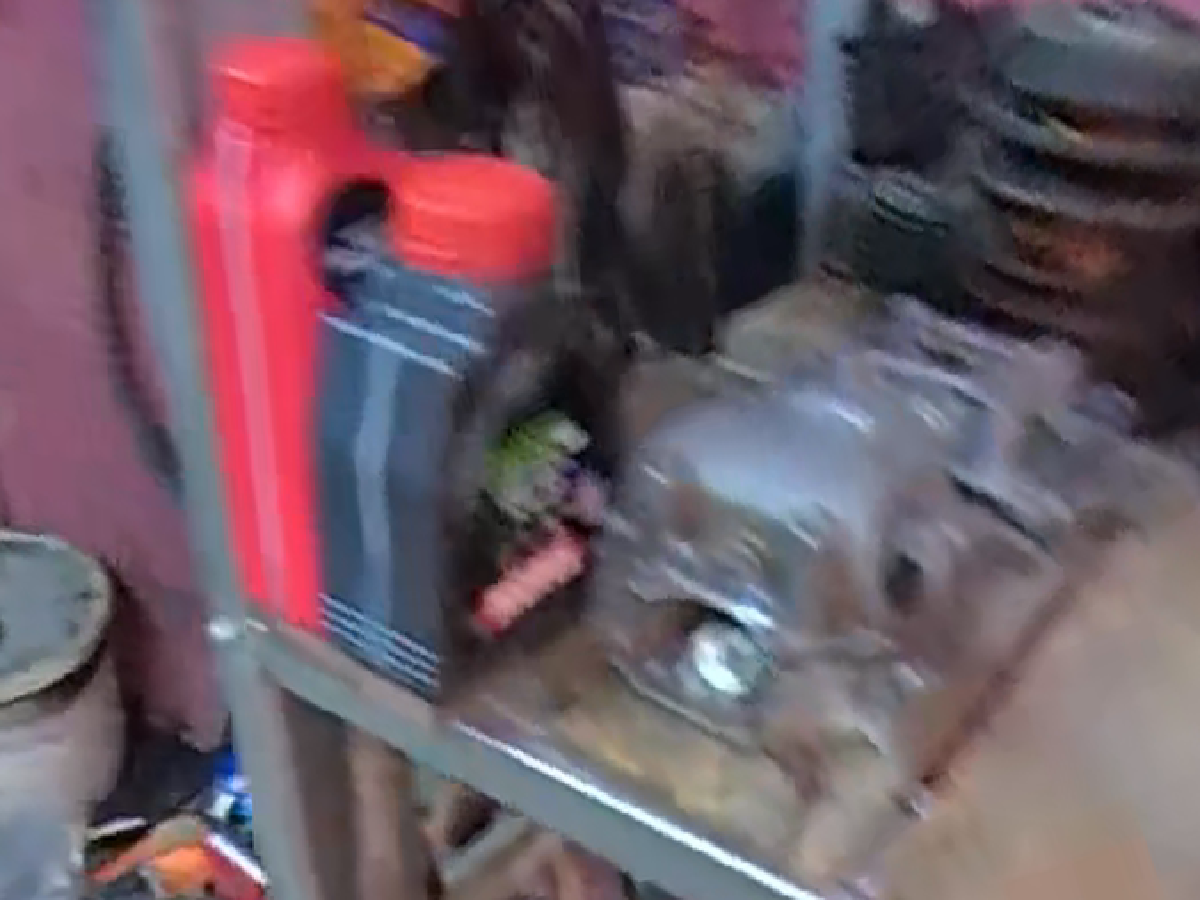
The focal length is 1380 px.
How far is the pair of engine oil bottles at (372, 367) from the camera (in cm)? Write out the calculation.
Edge pixels: (499, 157), (371, 670)
Actual size ≈ 21.2 cm
Apparent size = sqrt((499 - 371)^2 + (670 - 157)^2) = 529 px
Depth = focal length * actual size / apparent size = 1380 * 21.2 / 529 = 55.3 cm
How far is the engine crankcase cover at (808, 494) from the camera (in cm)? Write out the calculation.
Edge pixels: (607, 521), (1069, 521)
Actual size ≈ 19.1 cm
Apparent size = 1069 - 607 = 462 px
Depth = focal length * actual size / apparent size = 1380 * 19.1 / 462 = 57.1 cm
